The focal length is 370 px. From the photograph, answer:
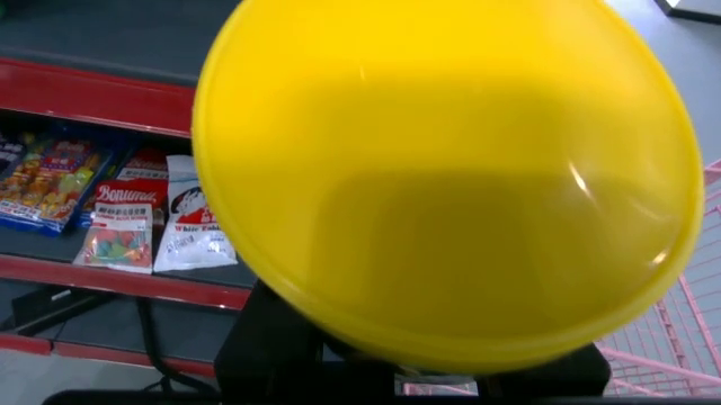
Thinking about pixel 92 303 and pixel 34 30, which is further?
pixel 92 303

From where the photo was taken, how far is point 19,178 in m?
0.669

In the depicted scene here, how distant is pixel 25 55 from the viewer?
0.950ft

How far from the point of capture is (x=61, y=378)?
0.927 meters

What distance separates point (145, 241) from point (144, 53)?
42.6 cm

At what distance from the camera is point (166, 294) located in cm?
64.0

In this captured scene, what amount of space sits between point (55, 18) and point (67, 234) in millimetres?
457

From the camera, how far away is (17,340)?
0.905 m

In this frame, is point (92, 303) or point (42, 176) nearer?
point (42, 176)

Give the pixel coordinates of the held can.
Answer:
(452, 169)

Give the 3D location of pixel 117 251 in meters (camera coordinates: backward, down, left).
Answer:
(-0.629, 0.083, 0.410)

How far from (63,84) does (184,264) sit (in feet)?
1.310

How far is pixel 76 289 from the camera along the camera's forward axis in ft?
3.109

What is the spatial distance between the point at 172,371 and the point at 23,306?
0.402 m

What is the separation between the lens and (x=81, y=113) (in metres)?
0.300

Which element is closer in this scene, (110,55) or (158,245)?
(110,55)

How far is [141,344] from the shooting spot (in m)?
0.933

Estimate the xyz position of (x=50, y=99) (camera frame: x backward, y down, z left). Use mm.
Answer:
(-297, -84, 249)
